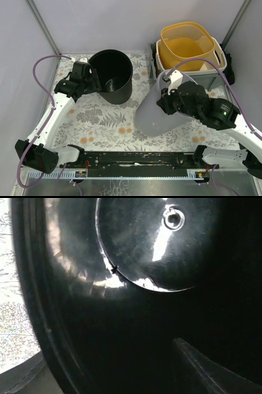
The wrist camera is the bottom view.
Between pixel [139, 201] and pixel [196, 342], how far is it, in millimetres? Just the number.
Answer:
101
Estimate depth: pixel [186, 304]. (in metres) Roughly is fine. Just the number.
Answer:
0.20
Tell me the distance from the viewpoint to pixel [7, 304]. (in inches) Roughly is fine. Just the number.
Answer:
13
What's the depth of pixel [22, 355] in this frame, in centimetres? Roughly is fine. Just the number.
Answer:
34
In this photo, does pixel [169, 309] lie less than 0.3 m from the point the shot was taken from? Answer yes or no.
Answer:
yes
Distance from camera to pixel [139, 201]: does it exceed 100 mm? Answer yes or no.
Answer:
yes
